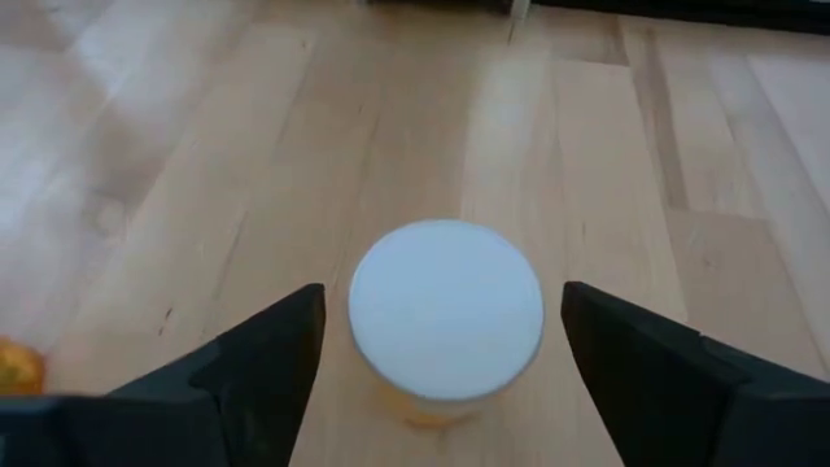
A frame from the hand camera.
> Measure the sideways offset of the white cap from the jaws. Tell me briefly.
Roughly 0.3 cm to the left for the white cap.
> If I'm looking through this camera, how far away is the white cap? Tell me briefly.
9.8 cm from the camera.
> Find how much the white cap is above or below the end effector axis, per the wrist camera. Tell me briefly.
Approximately 0.8 cm up.
